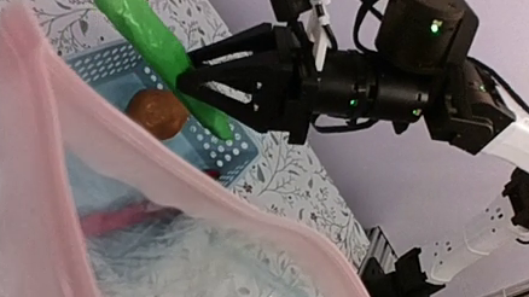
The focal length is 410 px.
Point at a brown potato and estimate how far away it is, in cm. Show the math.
Pixel: (153, 109)
Edge pixels: (136, 94), (182, 128)
Size in the image = sqrt((182 - 136)^2 + (128 - 94)^2) = 57 px
Actual size: about 7.0 cm
Depth = focal length * actual size / size in the image = 410 * 7.0 / 57 = 50.4 cm
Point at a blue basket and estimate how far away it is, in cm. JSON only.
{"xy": [112, 68], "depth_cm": 47.0}
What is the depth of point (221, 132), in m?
0.364
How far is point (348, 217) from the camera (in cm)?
82.1
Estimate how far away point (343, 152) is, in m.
0.872
